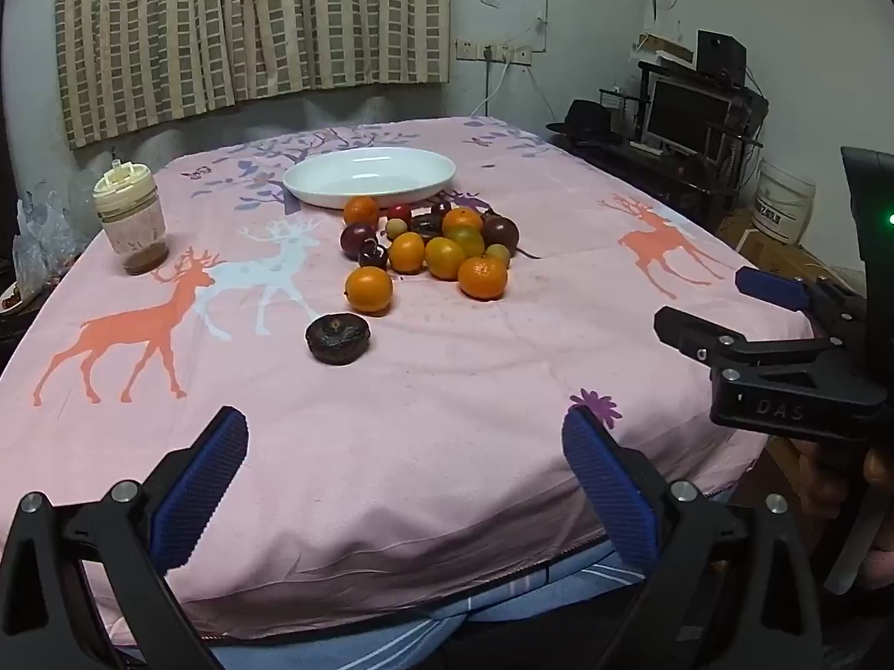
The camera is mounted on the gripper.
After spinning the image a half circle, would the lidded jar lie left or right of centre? Right.
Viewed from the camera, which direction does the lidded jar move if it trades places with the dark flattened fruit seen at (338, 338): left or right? Right.
